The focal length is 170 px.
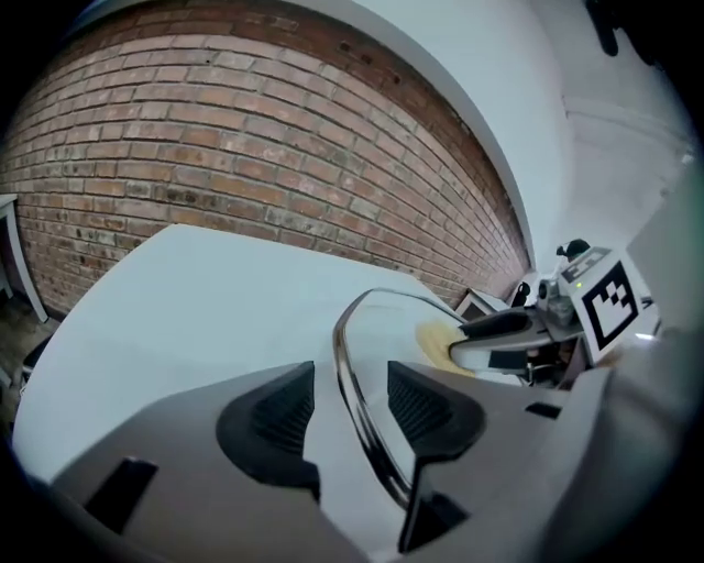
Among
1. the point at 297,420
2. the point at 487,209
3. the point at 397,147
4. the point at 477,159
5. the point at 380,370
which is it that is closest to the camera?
the point at 297,420

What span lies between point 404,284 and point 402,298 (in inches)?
4.85

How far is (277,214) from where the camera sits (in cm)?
47.0

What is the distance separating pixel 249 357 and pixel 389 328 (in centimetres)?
23.4

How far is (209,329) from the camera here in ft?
0.479

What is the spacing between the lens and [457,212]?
729 millimetres

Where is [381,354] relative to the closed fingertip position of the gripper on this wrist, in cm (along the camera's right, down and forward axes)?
(3.6, 5.5, 12.2)

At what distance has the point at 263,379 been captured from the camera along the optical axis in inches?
2.49

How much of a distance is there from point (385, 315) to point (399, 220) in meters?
0.461

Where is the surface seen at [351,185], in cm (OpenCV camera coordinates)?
(0.0, -31.7, 50.1)

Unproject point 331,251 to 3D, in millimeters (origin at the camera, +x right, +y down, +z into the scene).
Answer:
(-73, -113, 608)

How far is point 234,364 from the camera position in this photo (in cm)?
13.1

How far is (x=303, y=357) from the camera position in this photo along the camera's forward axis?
174mm

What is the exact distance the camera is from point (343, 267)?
45.4 cm

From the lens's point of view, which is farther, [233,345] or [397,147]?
[397,147]

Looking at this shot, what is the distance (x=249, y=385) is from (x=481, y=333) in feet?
0.786

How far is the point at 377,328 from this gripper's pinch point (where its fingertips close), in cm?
18.0

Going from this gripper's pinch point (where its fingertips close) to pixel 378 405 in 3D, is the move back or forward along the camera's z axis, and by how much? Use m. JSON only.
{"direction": "forward", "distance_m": 0.049}

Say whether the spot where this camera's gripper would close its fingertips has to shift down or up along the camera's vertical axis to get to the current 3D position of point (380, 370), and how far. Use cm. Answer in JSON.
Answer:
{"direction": "down", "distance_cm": 6.5}

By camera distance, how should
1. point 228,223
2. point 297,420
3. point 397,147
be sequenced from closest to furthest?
1. point 297,420
2. point 228,223
3. point 397,147

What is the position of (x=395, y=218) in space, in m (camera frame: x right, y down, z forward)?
(0.176, -0.253, 0.628)

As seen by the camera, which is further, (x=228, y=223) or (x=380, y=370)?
(x=228, y=223)

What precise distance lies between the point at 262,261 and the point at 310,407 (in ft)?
0.972

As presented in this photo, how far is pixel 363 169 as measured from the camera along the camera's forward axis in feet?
1.591

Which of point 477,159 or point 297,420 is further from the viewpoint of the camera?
point 477,159

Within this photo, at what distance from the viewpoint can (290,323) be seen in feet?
0.692

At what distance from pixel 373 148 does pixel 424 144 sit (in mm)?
220
